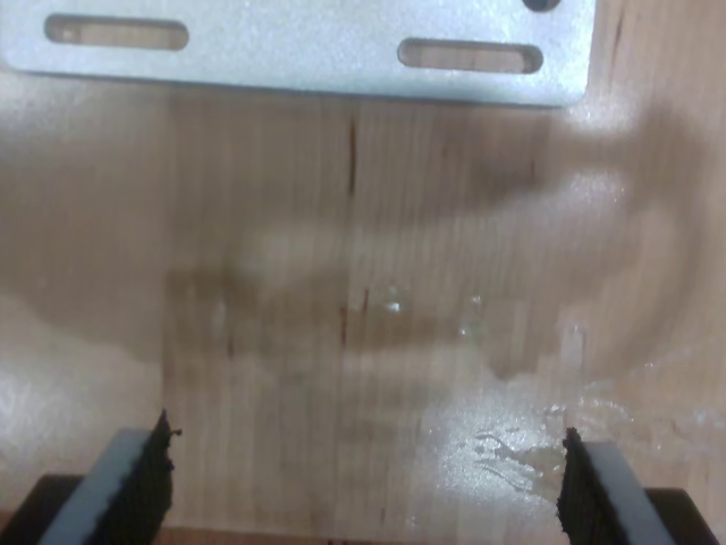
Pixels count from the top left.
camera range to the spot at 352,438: 6.7 inches.
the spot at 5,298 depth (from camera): 6.5 inches.
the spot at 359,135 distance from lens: 6.1 inches.
